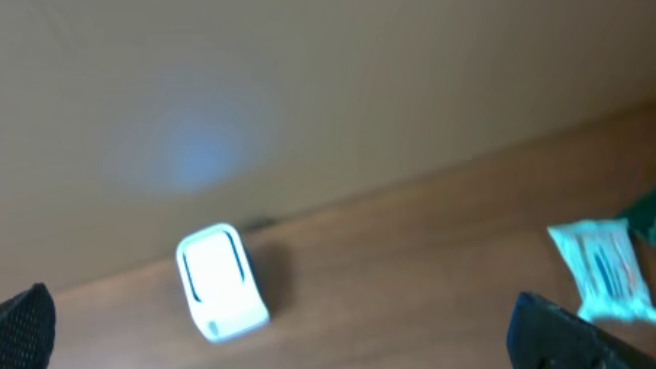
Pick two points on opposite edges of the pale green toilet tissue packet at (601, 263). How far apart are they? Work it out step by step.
Actual span ≈ 11.6 cm
Endpoints: (587, 222), (622, 320)
Span in pixels = √((622 − 587)² + (320 − 222)²) = 104 px
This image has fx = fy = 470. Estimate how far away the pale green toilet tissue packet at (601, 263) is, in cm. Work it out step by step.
Distance = focal length × actual span / span in pixels = 470 × 11.6 / 104 = 52.4 cm
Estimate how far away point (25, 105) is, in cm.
51.8
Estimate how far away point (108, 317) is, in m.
0.70
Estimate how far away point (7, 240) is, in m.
0.67
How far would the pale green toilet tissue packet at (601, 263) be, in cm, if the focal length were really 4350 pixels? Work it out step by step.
Distance = focal length × actual span / span in pixels = 4350 × 11.6 / 104 = 485.2 cm
